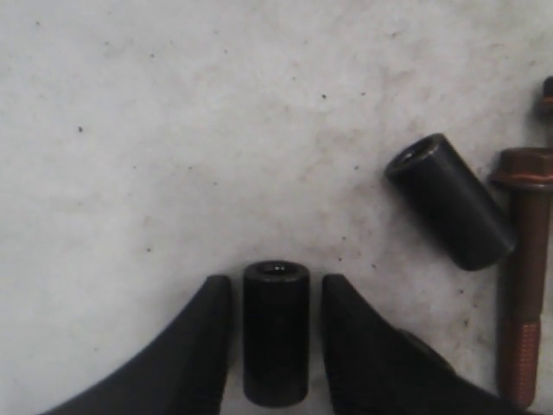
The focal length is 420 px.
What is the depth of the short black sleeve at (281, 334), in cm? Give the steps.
Real size ≈ 1.7 cm
Endpoints: (243, 334), (308, 334)
Size in pixels = 308 − 243 = 65 px
Depth = focal length × real size / size in pixels = 420 × 1.7 / 65 = 11.0 cm
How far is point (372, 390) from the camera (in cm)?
7.0
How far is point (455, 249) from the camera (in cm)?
10.7
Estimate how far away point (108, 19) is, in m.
0.113
